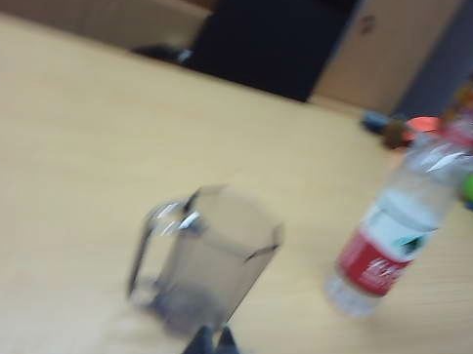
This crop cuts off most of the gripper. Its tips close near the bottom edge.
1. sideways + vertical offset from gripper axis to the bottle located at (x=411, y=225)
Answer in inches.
Right 6.0 in, down 7.0 in.
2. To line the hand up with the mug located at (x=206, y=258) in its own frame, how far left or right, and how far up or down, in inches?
Left 1.2 in, down 5.4 in.
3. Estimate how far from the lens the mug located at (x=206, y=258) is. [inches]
12.8 in.
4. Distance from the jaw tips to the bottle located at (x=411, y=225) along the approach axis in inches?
11.1 in.
